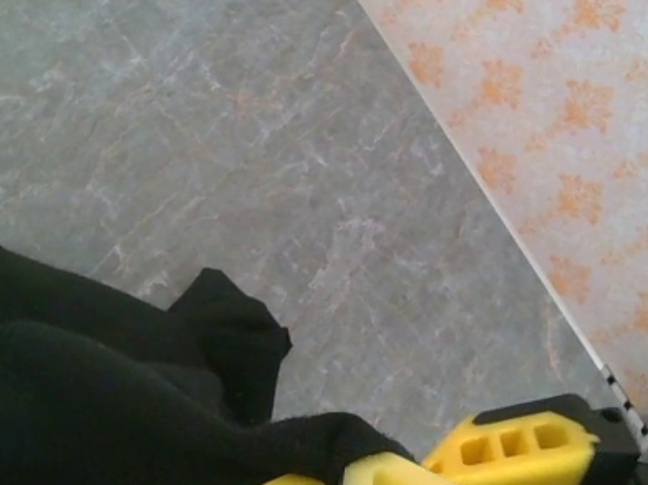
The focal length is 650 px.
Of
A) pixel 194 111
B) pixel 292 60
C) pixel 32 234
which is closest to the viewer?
pixel 32 234

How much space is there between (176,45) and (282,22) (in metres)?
0.12

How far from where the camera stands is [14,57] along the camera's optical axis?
0.43 metres

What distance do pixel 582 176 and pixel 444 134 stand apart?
145mm

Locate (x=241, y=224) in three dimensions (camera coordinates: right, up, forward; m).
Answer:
(-0.059, 0.013, 0.467)

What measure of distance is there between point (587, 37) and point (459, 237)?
0.22 m

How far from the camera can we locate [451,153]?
639 millimetres

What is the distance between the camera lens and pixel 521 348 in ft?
1.87

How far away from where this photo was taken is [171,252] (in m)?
0.43

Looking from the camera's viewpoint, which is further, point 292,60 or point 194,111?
point 292,60

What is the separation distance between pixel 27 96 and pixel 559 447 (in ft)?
1.24

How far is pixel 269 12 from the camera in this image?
1.912 ft

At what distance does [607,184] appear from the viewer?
637mm

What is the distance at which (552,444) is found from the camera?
0.21 meters

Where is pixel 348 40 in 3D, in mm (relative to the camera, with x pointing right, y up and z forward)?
(24, 194, 627)

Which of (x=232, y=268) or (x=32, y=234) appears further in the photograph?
(x=232, y=268)

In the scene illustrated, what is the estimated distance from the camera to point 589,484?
0.20 m

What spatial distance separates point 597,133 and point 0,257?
534mm

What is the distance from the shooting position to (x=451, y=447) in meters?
0.21

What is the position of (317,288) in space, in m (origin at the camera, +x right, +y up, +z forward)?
(-0.005, -0.034, 0.479)

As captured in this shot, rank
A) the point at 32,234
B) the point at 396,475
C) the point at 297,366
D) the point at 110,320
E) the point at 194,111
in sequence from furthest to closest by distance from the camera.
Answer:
1. the point at 194,111
2. the point at 297,366
3. the point at 32,234
4. the point at 110,320
5. the point at 396,475

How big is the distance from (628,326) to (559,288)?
8.0cm

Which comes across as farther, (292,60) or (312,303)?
(292,60)
